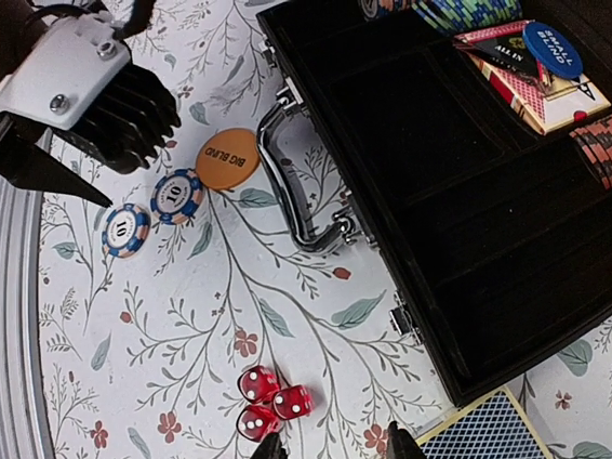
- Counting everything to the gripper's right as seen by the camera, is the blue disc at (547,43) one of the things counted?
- yes
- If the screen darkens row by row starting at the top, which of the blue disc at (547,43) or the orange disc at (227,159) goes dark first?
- the blue disc
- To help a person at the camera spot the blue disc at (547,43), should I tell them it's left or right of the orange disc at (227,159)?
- right
